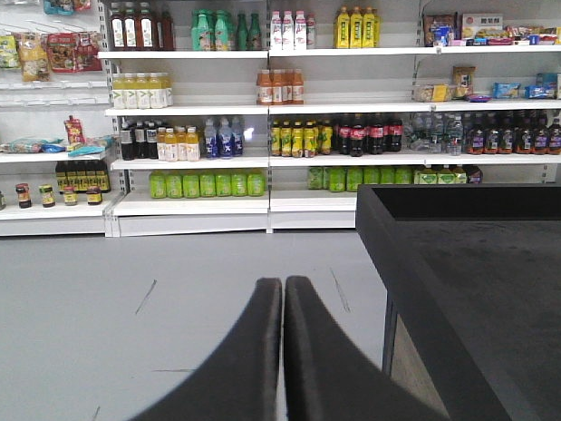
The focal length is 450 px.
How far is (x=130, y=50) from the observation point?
2.285 m

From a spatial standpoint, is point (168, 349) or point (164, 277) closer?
point (168, 349)

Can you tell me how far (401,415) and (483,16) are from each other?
9.359ft

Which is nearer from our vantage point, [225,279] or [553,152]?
[225,279]

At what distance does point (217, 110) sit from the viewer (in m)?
2.411

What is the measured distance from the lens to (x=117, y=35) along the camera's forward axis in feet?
7.416

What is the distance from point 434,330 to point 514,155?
2300 mm

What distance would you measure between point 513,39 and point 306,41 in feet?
3.542

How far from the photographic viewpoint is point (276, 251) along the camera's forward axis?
91.51 inches

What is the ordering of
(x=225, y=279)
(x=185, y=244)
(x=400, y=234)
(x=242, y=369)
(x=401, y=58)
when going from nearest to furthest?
1. (x=242, y=369)
2. (x=400, y=234)
3. (x=225, y=279)
4. (x=185, y=244)
5. (x=401, y=58)

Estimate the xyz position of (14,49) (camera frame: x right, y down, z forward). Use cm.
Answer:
(-147.8, -89.5, 248.2)

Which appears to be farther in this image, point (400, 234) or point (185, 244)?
point (185, 244)

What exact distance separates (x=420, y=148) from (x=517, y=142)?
0.512m

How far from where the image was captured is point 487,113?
2542 millimetres

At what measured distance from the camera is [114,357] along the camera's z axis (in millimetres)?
1561

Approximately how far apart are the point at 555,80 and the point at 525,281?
2.319m

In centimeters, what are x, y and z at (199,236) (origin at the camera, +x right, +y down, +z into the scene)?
(-45.3, 14.5, 251.2)

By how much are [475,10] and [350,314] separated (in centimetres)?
185.6

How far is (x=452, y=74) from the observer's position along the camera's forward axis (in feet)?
8.565

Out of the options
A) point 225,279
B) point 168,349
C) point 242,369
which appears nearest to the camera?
point 242,369

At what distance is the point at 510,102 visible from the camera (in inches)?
94.09

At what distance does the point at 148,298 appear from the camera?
6.280 ft

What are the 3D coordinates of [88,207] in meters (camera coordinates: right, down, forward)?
(-1.084, -0.018, 2.541)
